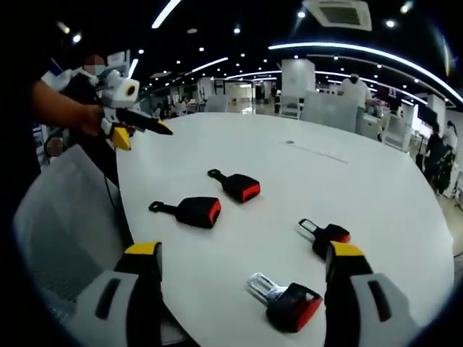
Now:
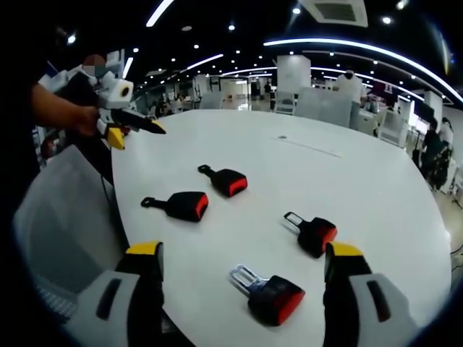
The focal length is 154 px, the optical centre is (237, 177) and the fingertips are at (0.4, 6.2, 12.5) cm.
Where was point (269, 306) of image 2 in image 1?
[287, 313]
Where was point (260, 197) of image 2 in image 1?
[273, 203]
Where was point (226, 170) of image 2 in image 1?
[237, 175]
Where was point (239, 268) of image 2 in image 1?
[257, 277]
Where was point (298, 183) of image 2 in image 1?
[309, 189]
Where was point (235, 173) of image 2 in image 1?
[247, 179]
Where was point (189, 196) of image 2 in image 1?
[200, 202]
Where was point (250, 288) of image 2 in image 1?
[268, 296]
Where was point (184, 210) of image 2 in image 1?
[196, 216]
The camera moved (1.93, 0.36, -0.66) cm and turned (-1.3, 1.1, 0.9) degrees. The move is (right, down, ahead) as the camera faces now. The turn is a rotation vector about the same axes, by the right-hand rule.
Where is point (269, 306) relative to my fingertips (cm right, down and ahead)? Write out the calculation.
In image 1: (287, 313)
Lens distortion: too large to triangulate
Estimated depth ≈ 10.8 cm
Right of the camera ≈ 3.1 cm
Down from the camera ≈ 12.5 cm
Offset = (right, down, depth) - fingertips = (3.1, 12.5, 10.8) - (0.4, 6.2, 12.5) = (2.7, 6.3, -1.7) cm
If I closed now, would that point be between the fingertips? no
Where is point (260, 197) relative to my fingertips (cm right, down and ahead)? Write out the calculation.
In image 1: (273, 203)
Lens distortion: too large to triangulate
Estimated depth ≈ 29.4 cm
Right of the camera ≈ 4.6 cm
Down from the camera ≈ 3.8 cm
Offset = (right, down, depth) - fingertips = (4.6, 3.8, 29.4) - (0.4, 6.2, 12.5) = (4.2, -2.4, 16.9) cm
If I closed now, would that point be between the fingertips? no
